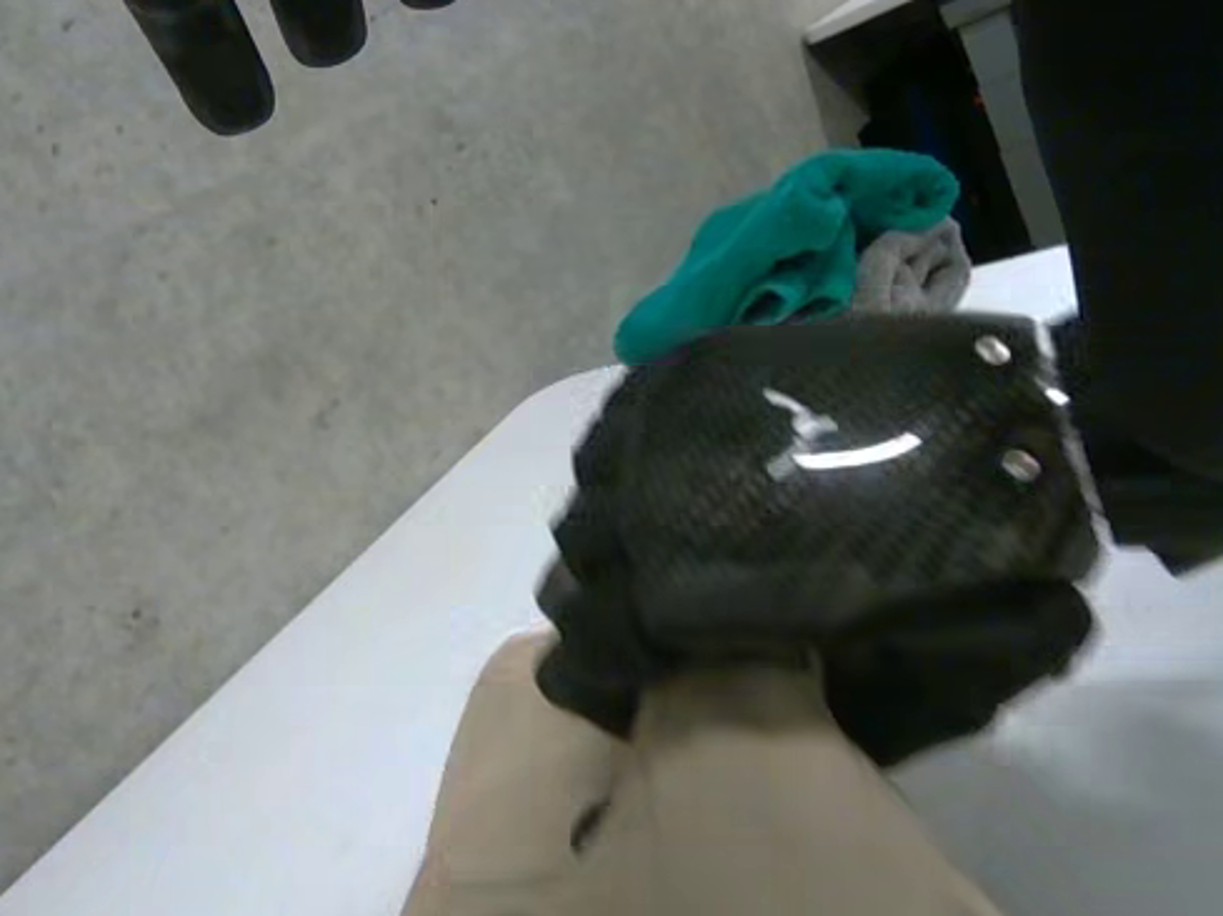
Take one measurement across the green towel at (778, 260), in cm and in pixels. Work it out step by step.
Real size ≈ 24.6 cm
Edges: (619, 352), (942, 166)
Size in the image = sqrt((942 - 619)^2 + (352 - 166)^2) = 373 px
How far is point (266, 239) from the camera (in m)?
0.781
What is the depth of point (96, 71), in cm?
70.1
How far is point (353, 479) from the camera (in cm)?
79.9
